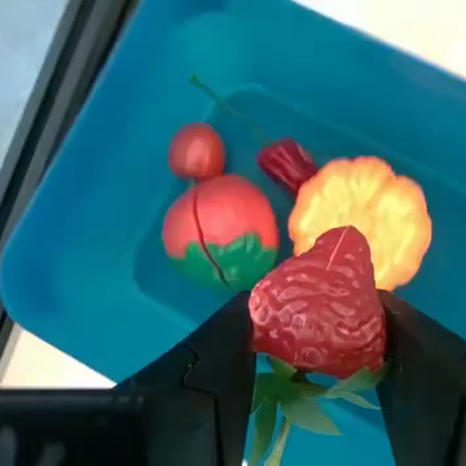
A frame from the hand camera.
Operator: Reading the objects left to right like words in a sentence, does the red tomato at pixel x=219, y=233 come after or before the red strawberry at pixel x=319, y=311?
Robot: before
Operator: The tub at pixel x=91, y=221 would linger in the frame longest under a pan in which direction, left or right?
Robot: left
Operator: If the camera image were flipped horizontally, on which side of the red strawberry at pixel x=319, y=311 would the red tomato at pixel x=219, y=233 appear, right or left?
Robot: right
Operator: If a grayscale depth render shows close things white and distant things black, which would be whiter, the red strawberry at pixel x=319, y=311 or the red tomato at pixel x=219, y=233?
Robot: the red strawberry
Operator: If someone said the red tomato at pixel x=219, y=233 is farther from the camera than the red strawberry at pixel x=319, y=311, would they be wrong or right?
Robot: right
Operator: Is the strip of image to the left of the tub at pixel x=91, y=221 wider than the strip to its right?
Robot: no
